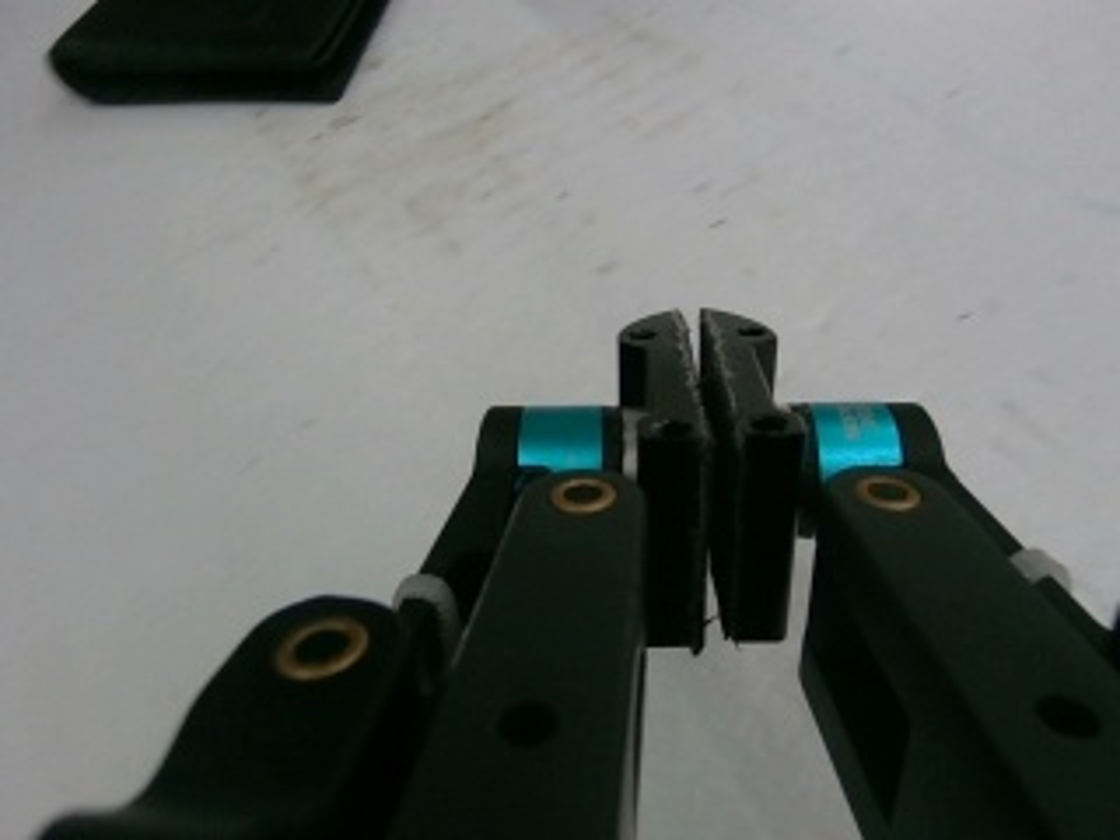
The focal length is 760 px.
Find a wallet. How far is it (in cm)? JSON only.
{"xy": [148, 50], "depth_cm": 24.3}
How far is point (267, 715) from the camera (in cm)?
5.1
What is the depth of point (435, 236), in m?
0.205
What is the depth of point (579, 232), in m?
0.201
